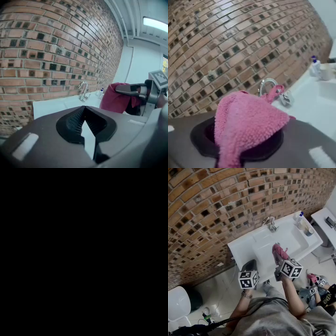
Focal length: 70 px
**Tell me if pixel (198, 72) is nearer to the camera than 20 centimetres. (Y/N)**
N

**Which is at less depth: pixel (220, 97) or pixel (273, 85)?**
pixel (220, 97)

**how far away is pixel (227, 85) from the camera in this shot
Answer in centimeters.**
approximately 44.5 centimetres

**What's the range from the camera to pixel (245, 87)? Answer in centimeters.**
approximately 47.3 centimetres

**Based on this photo, what's the distance between pixel (212, 15) and pixel (198, 72)? Answer in centimeters.**
approximately 44.9 centimetres

